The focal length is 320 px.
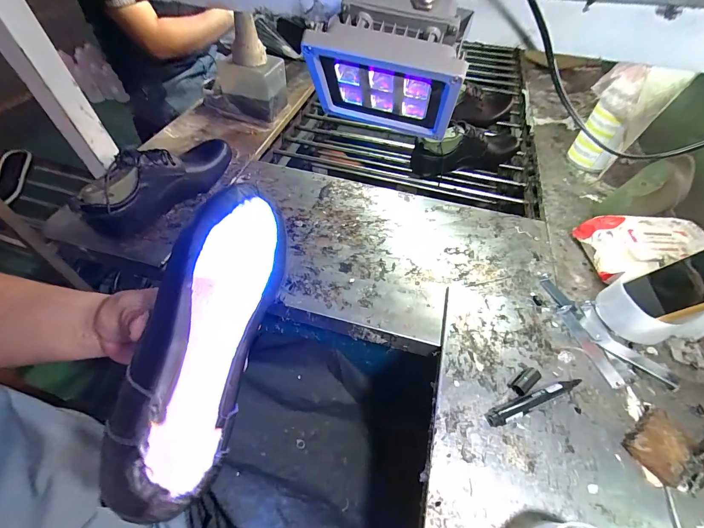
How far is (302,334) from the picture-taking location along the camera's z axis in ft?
2.167

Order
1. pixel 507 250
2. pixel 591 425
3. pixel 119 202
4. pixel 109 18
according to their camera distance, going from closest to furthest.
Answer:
pixel 591 425 < pixel 119 202 < pixel 507 250 < pixel 109 18

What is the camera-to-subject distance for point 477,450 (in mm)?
348

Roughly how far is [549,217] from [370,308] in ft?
1.301

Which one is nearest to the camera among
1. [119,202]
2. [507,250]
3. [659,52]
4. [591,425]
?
[659,52]

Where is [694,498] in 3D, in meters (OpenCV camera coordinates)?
(0.350, 0.240, 0.329)

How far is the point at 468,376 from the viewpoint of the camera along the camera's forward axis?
39.7 cm

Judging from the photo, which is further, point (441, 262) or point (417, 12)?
point (441, 262)

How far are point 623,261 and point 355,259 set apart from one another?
391 mm

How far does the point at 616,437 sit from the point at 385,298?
0.307 m

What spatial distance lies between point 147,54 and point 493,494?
4.366ft

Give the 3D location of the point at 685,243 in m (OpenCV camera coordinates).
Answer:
(0.505, -0.031, 0.488)

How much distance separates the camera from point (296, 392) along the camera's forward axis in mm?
547

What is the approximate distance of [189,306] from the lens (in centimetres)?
21.9

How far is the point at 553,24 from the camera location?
0.251 m

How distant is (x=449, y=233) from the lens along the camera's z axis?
0.553 m

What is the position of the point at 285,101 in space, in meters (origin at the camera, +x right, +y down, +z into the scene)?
(-0.166, -0.407, 0.807)

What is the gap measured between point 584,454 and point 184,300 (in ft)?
1.404

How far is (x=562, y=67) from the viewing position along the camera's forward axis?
1068mm

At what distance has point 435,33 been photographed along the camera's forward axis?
23.0cm

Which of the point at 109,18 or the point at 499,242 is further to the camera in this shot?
the point at 109,18

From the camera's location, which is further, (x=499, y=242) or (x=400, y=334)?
(x=499, y=242)

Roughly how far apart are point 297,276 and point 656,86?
0.466 m
